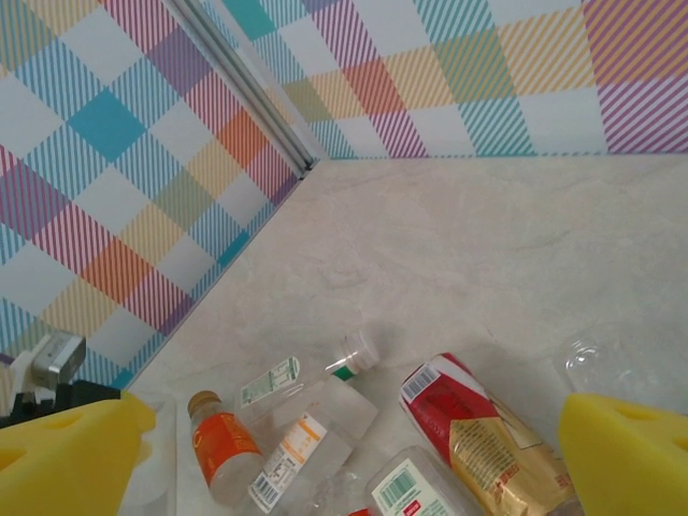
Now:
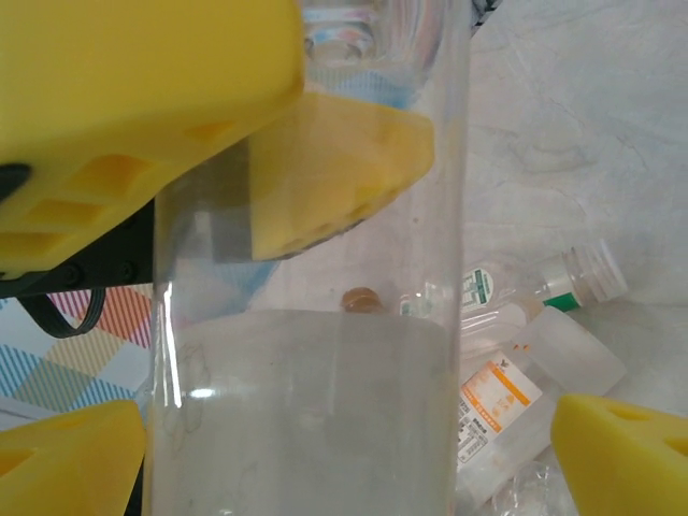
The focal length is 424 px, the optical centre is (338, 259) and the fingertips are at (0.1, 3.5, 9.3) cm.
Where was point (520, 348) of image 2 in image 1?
[315, 405]
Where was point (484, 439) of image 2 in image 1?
[293, 470]
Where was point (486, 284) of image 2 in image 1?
[295, 366]
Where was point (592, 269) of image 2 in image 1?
[356, 349]
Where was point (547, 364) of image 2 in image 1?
[332, 413]
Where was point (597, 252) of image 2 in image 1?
[358, 339]
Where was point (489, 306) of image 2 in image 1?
[297, 381]
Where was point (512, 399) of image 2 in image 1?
[309, 439]
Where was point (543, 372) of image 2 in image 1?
[329, 418]
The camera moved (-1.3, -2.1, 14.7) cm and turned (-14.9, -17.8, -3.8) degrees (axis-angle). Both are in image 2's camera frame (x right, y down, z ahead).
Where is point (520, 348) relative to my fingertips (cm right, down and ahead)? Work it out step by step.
Match in image 1: (315, 405)
Lens distortion: small
With the camera's turn undone = (315, 405) rotated by (14.9, 17.8, 3.8) degrees = (442, 294)
Shift in x = 442 − 520 = -78 px
Pixels from centre = 442 − 338 = 104 px
Depth = (focal length × move right − pixels from centre × move ahead) ÷ shift = (424 × (-1.3) − 104 × 14.7) ÷ (-78) = (-551.2 − 1528.8) ÷ (-78) = -2080 ÷ (-78) = 26.7 cm
Right of the camera = (x − centre x) × depth ÷ focal length = (520 − 338) × 26.7 ÷ 424 = 11.5 cm
Down from the camera = (y − centre y) × depth ÷ focal length = (348 − 259) × 26.7 ÷ 424 = 5.6 cm
From the fingertips = (right, down, depth) − fingertips = (11.5, 5.6, 26.7) − (0.1, 3.5, 9.3) = (11.4, 2.1, 17.4) cm
Between the fingers? no
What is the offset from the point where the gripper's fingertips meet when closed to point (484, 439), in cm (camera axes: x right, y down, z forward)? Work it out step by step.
Match in image 1: (293, 470)
Lens distortion: small
With the camera's turn undone = (293, 470) rotated by (14.9, 17.8, 3.8) degrees = (415, 348)
Shift in y = 348 − 439 = -91 px
Pixels from centre = 348 − 259 = 89 px
Depth = (focal length × move down − pixels from centre × move ahead) ÷ shift = (424 × (-2.1) − 89 × 14.7) ÷ (-91) = (-890.4 − 1308.3) ÷ (-91) = -2198.7 ÷ (-91) = 24.2 cm
Right of the camera = (x − centre x) × depth ÷ focal length = (484 − 338) × 24.2 ÷ 424 = 8.3 cm
Down from the camera = (y − centre y) × depth ÷ focal length = (439 − 259) × 24.2 ÷ 424 = 10.3 cm
From the fingertips = (right, down, depth) − fingertips = (8.3, 10.3, 24.2) − (0.1, 3.5, 9.3) = (8.2, 6.8, 14.9) cm
Between the fingers? no
